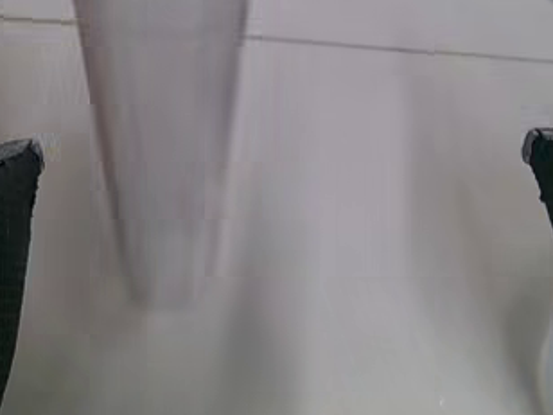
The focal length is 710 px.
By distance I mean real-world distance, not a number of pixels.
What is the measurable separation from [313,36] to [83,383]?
0.591ft

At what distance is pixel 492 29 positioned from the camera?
32.5 cm

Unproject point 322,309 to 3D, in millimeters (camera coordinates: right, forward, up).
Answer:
(13, 215, -30)

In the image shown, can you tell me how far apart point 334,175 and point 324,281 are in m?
0.04

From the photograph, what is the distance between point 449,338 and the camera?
217 millimetres

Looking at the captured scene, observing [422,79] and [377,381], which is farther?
[422,79]

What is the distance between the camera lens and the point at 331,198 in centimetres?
24.4

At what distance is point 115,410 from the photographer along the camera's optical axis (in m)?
0.18

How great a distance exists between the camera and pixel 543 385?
0.21 metres

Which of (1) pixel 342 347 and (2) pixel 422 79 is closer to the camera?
(1) pixel 342 347

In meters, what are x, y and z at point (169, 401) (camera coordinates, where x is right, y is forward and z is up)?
(-0.028, 0.187, -0.050)

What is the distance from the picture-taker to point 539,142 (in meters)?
0.10

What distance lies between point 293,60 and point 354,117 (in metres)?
0.04

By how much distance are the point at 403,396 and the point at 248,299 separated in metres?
0.05

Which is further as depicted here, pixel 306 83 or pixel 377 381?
pixel 306 83

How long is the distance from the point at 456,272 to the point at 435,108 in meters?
0.08

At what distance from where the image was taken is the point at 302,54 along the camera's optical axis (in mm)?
294

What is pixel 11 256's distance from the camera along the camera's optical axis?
8.7cm

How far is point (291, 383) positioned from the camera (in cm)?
19.8

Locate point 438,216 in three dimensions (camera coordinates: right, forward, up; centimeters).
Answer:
(5.4, 24.7, -0.3)

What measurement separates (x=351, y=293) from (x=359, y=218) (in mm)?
30
